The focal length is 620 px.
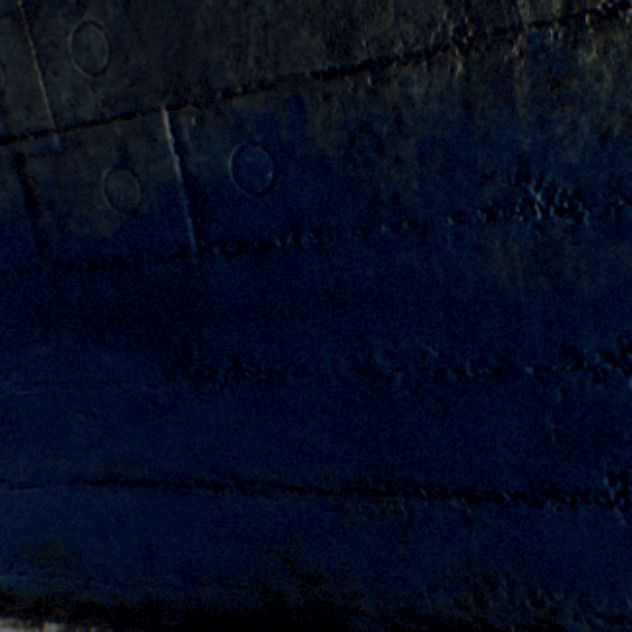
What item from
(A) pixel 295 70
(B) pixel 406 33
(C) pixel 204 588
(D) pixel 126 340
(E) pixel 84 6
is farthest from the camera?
(C) pixel 204 588

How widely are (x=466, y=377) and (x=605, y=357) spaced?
31cm

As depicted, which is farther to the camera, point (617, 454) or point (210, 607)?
point (210, 607)

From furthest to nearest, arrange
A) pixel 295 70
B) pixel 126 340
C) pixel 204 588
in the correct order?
1. pixel 204 588
2. pixel 126 340
3. pixel 295 70

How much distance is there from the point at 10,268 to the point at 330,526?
1.12 metres

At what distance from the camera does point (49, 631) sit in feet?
7.15

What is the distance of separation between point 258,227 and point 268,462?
0.61 m

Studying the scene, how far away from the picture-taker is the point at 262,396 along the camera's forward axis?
1614 millimetres

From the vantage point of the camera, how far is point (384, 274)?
4.53ft

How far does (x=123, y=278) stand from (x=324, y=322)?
57cm

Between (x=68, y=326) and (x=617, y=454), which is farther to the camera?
(x=68, y=326)

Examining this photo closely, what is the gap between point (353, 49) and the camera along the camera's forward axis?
1288 mm

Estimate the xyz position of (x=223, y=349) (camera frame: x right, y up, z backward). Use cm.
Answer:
(-22, -9, -163)

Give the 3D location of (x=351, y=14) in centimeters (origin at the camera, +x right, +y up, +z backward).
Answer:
(8, 61, -127)

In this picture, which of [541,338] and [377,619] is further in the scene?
[377,619]

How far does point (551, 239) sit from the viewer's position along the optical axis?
1194 mm

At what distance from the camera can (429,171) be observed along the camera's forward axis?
128 cm

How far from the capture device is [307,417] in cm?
157

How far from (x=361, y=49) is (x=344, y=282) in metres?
0.49

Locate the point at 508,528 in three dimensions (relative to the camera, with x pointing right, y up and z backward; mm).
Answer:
(456, -499, -1396)

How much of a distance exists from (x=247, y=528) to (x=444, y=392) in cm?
72

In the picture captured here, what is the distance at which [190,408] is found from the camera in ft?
5.66

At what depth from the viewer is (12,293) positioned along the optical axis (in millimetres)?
1901
